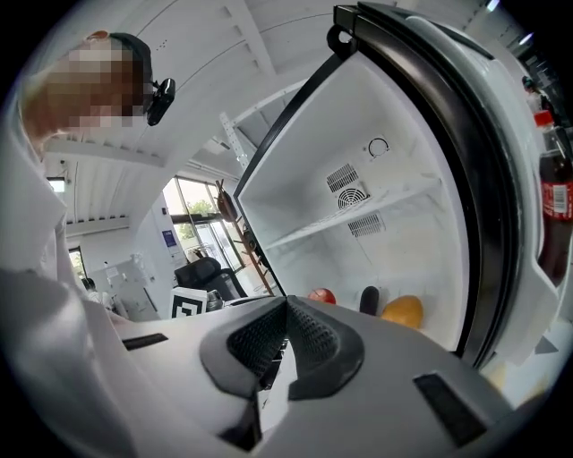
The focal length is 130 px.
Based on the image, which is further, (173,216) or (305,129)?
(173,216)

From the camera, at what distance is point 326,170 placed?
360 mm

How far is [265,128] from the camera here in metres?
0.883

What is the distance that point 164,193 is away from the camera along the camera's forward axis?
322.5 cm

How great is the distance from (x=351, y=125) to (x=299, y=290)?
0.422 m

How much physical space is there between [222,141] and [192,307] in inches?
211.25

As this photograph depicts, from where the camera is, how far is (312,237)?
1.512ft

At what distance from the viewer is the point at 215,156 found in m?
4.463

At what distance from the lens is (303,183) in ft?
1.386

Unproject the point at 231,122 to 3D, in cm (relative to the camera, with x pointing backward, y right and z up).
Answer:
(-69.4, -35.7, 69.4)

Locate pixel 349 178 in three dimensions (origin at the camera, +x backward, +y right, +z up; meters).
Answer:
(-0.324, 0.163, 0.136)

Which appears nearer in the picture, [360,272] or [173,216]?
[360,272]

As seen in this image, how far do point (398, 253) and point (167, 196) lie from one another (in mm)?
5172

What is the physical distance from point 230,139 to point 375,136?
0.808 metres

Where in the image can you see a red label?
(555, 193)

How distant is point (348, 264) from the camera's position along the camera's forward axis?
16.48 inches

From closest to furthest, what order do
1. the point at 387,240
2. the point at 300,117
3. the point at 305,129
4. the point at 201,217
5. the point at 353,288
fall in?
the point at 300,117, the point at 305,129, the point at 387,240, the point at 353,288, the point at 201,217

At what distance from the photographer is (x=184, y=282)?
0.669 m
